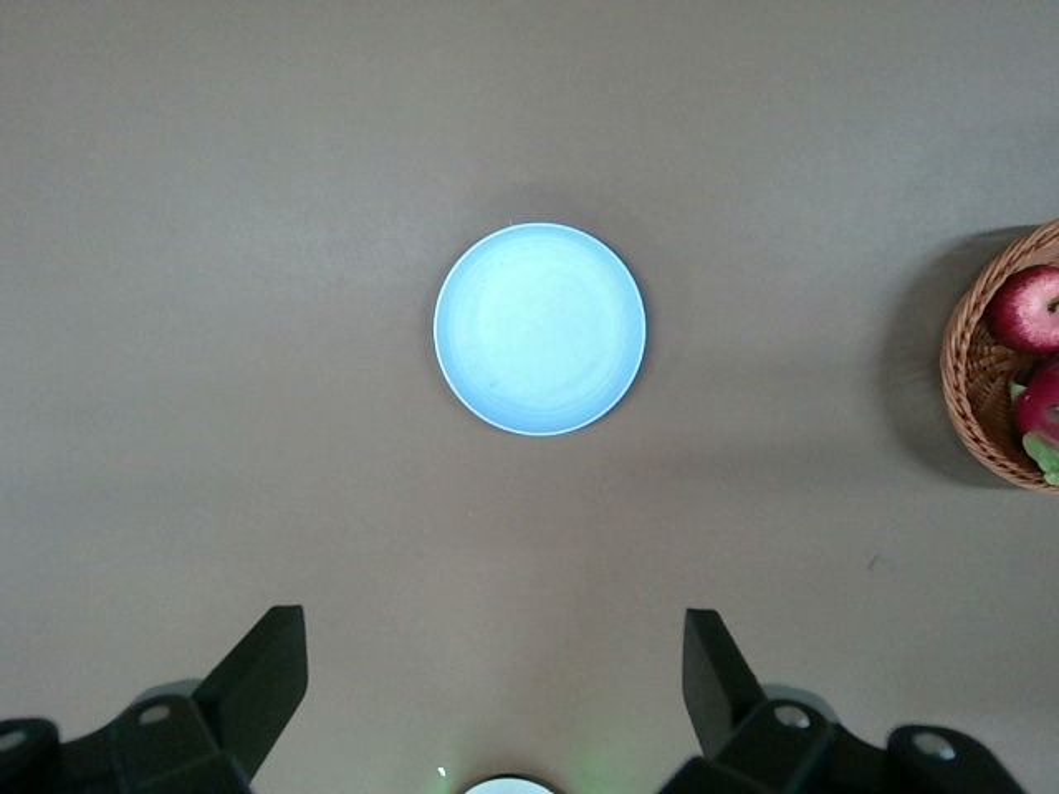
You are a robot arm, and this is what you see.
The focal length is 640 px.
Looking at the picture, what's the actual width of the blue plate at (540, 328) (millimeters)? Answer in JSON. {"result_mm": 199}
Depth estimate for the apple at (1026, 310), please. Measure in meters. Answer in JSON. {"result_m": 0.517}
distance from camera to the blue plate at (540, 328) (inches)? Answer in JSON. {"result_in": 24.4}
